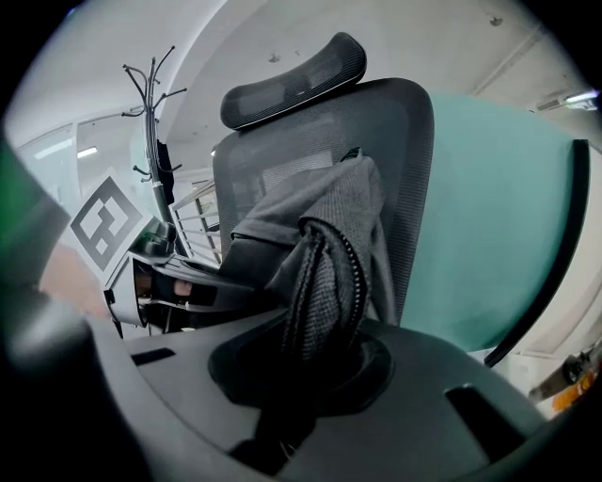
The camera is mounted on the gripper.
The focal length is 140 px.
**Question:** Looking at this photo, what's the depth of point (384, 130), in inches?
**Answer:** 7 inches.

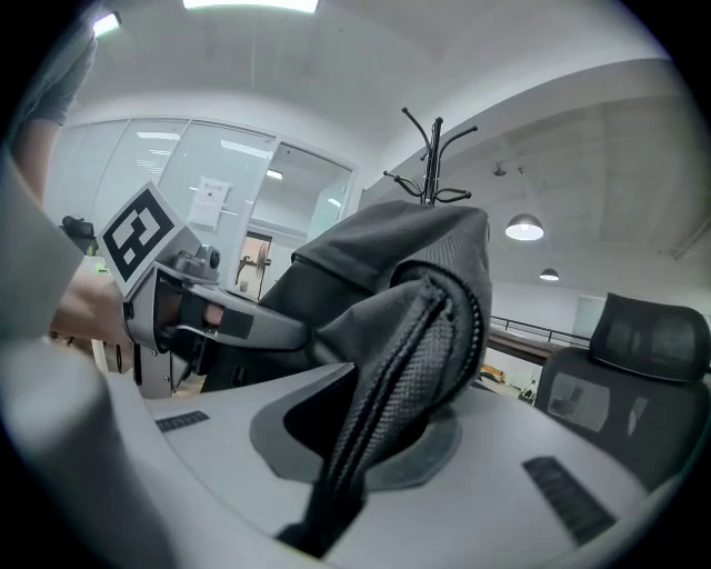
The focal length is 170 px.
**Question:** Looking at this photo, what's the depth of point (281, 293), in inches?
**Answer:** 6 inches.

